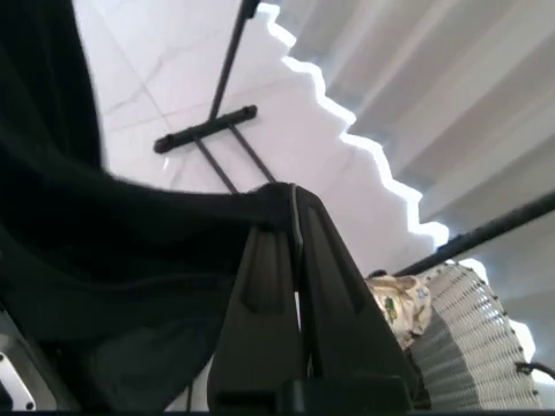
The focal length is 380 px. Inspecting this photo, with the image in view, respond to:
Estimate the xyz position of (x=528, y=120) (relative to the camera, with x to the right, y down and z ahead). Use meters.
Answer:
(0.690, -0.240, 1.060)

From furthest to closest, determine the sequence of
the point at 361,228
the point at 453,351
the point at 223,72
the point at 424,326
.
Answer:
the point at 361,228 → the point at 223,72 → the point at 453,351 → the point at 424,326

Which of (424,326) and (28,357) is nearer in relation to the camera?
(28,357)

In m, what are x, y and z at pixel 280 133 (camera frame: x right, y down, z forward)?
(0.008, -0.269, 1.354)

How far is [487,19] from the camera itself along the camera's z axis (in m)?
1.032

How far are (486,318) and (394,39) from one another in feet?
3.068

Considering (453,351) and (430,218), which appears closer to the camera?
(453,351)

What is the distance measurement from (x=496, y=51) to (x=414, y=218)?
0.594 m

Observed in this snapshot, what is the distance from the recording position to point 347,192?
1345 millimetres

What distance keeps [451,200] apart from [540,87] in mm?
447

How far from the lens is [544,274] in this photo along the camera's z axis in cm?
123.4

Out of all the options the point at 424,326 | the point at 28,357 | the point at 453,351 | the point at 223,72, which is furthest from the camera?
the point at 223,72

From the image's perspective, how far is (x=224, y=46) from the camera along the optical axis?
1443mm

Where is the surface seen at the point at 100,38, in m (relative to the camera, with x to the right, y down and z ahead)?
(-0.614, -0.586, 1.246)

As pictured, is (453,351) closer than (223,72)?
Yes

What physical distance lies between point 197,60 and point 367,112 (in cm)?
66.9

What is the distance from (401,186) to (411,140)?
175 millimetres

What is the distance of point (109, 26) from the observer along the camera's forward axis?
1285 mm

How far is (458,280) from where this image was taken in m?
0.816

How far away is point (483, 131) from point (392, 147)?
1.136 feet

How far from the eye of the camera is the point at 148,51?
1298mm

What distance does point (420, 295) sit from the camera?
613 mm

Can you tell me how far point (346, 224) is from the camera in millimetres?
1280
